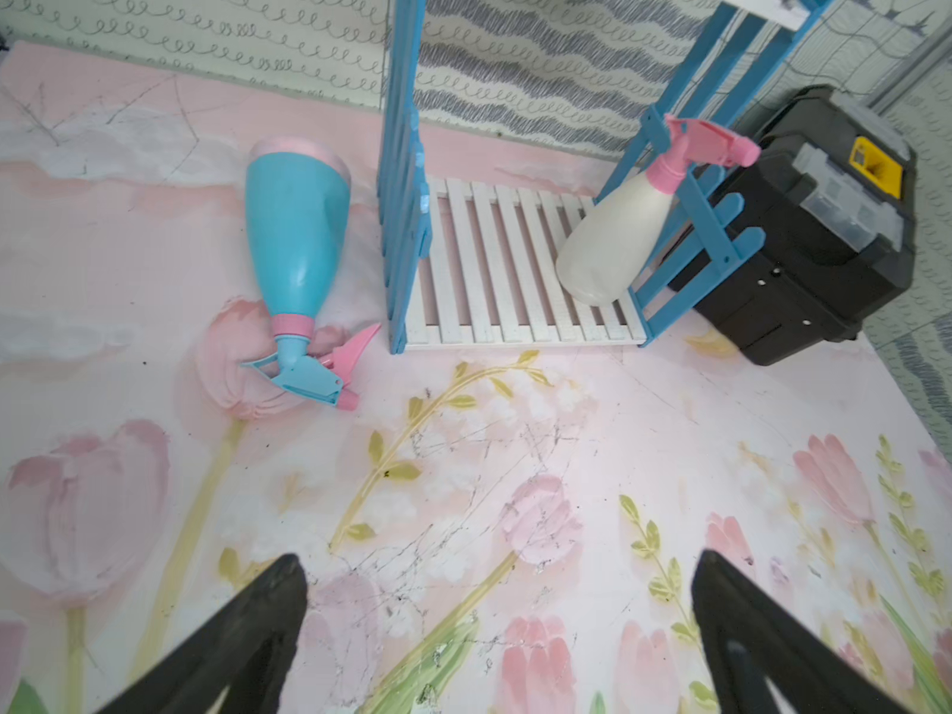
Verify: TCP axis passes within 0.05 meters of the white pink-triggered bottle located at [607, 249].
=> Nope
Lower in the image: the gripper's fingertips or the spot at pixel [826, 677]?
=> The spot at pixel [826, 677]
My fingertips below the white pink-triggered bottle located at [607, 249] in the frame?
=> Yep
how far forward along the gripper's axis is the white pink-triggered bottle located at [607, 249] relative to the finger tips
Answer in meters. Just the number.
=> 0.328
